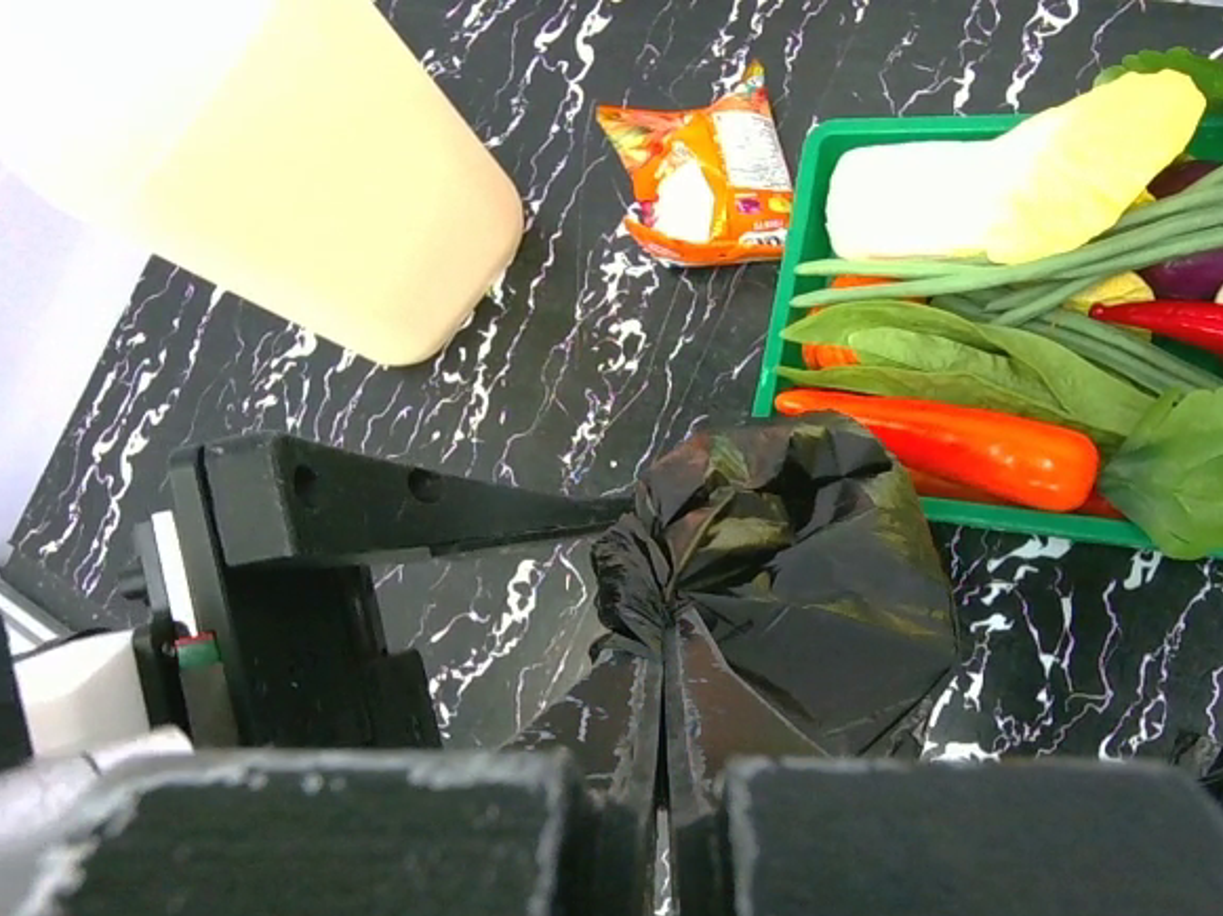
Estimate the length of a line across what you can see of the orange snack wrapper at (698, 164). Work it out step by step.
Physical span ≈ 11.6 cm
Opposite edges: (684, 110), (724, 265)
Span in pixels = √((724 − 684)² + (265 − 110)²) = 160 px
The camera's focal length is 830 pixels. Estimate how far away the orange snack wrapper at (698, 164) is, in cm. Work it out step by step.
Depth = focal length × physical span ÷ span in pixels = 830 × 11.6 ÷ 160 = 60.2 cm
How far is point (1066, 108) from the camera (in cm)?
44.1
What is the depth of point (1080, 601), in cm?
47.2
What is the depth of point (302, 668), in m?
0.156
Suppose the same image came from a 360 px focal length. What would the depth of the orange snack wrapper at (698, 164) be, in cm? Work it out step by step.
Depth = focal length × physical span ÷ span in pixels = 360 × 11.6 ÷ 160 = 26.1 cm
